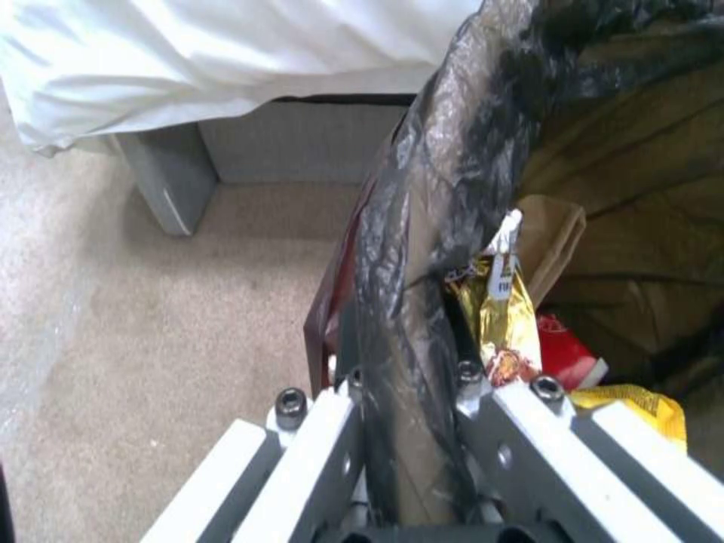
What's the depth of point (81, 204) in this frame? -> 0.680 metres.
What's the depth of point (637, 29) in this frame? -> 0.138 metres.
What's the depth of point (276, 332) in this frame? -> 0.548 metres.
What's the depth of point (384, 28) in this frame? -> 0.367 metres.
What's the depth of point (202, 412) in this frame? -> 0.497 metres.
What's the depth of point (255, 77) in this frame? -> 0.420 metres.
